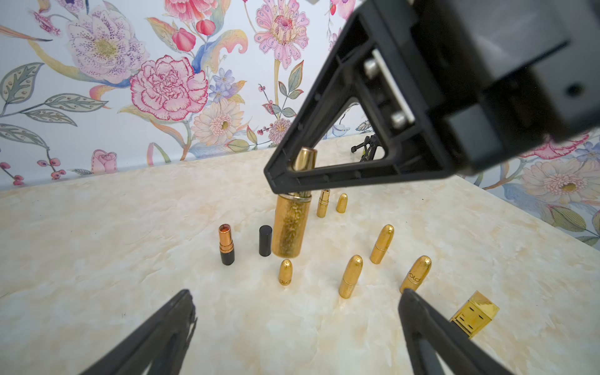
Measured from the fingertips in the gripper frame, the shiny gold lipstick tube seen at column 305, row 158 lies 0.004 m to the right, 0.049 m up and 0.039 m forward.
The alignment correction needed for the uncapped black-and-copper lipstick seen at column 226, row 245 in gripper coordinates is 0.100 m to the left and 0.121 m down.
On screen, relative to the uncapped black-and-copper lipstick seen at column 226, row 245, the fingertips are lower.
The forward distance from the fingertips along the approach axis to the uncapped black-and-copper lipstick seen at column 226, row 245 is 0.166 m.
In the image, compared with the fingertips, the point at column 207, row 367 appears lower.
